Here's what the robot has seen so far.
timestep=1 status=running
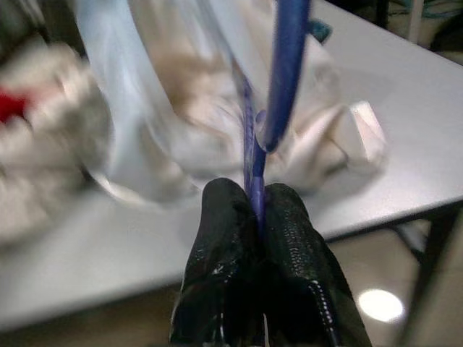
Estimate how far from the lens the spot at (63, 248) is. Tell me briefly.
319 mm.
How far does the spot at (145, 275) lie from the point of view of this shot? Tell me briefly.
Estimated at 269 mm.
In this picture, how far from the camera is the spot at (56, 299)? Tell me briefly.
About 275 mm.
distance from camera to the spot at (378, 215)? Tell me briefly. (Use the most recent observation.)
Roughly 244 mm from the viewpoint.
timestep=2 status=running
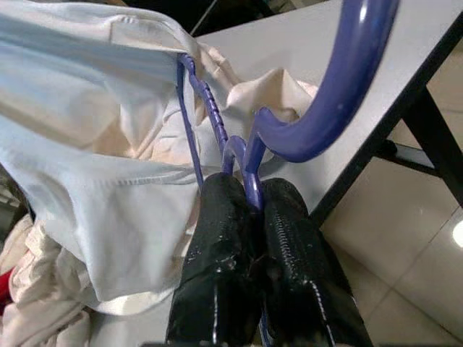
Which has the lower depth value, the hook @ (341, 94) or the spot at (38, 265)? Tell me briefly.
That's the hook @ (341, 94).
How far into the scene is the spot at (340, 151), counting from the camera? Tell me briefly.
It's 224 mm away.
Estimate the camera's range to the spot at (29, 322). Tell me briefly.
It's about 351 mm away.
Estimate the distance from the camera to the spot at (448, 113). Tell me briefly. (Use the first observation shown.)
I'd estimate 301 mm.
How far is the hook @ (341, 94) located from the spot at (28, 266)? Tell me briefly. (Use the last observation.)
It comes to 432 mm.
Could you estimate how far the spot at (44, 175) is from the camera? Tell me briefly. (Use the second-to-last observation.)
It's roughly 374 mm from the lens.
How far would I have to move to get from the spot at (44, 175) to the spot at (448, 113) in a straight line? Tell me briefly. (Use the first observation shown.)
My estimate is 474 mm.
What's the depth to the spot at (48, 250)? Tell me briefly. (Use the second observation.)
351 mm, roughly.
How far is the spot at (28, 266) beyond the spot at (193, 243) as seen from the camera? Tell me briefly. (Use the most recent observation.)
It's 295 mm deeper.
